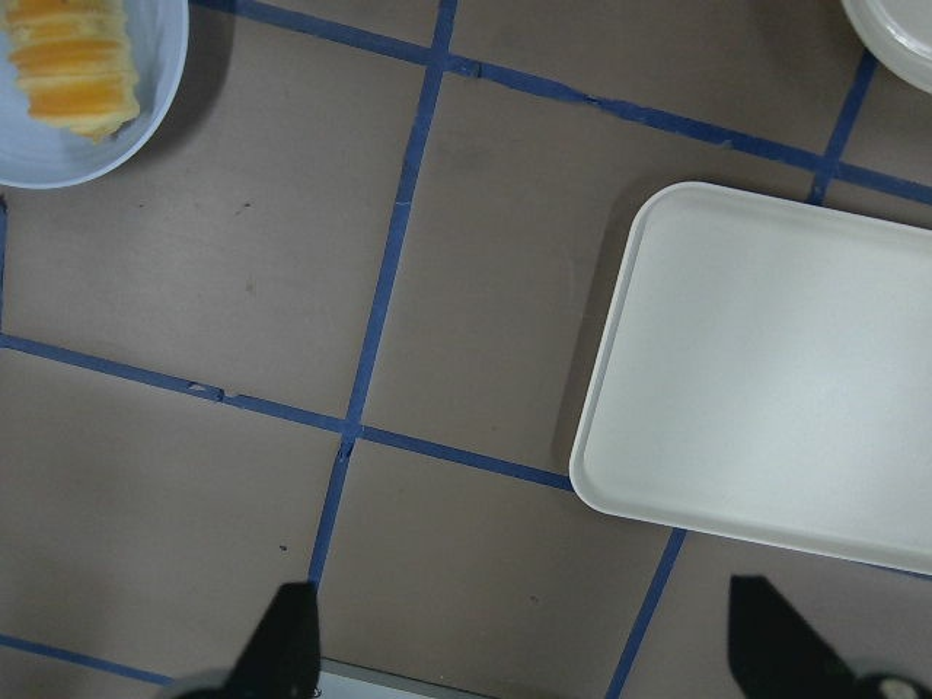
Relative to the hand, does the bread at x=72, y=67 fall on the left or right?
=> That's left.
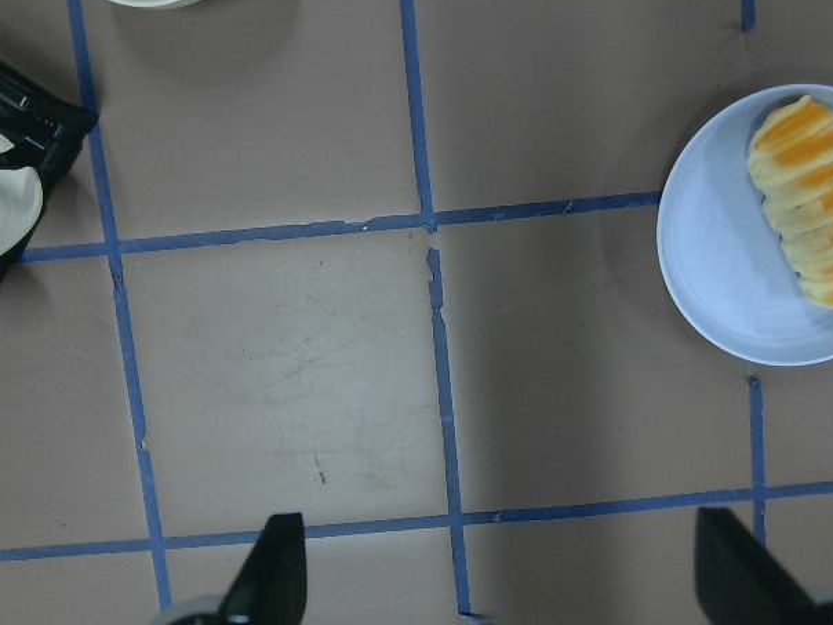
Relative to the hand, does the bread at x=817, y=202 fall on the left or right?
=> That's right.
